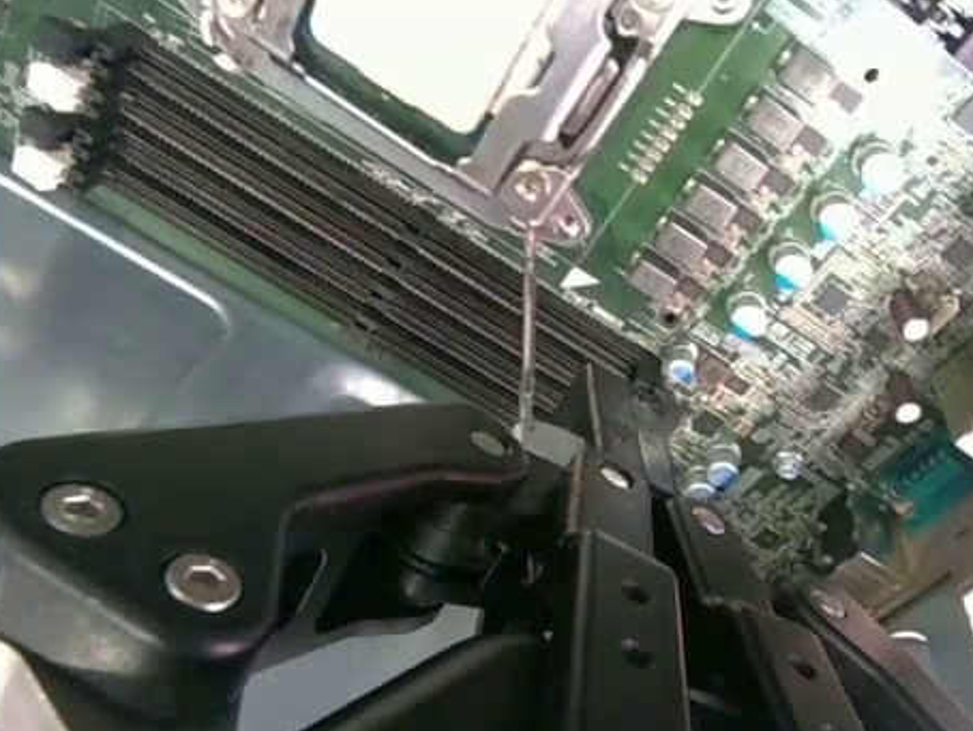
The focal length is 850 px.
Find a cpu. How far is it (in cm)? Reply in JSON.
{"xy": [429, 31], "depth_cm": 16.7}
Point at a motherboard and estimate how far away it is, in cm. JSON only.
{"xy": [832, 206], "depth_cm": 17.5}
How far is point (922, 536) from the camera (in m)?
0.21
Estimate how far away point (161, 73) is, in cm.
18.4
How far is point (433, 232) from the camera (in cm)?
19.9
